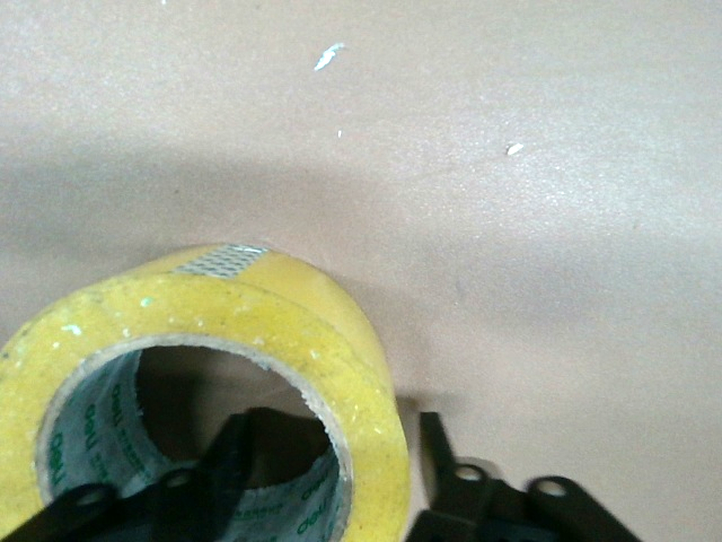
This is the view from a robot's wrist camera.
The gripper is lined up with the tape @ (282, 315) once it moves one centimetre to the left and six centimetres up.
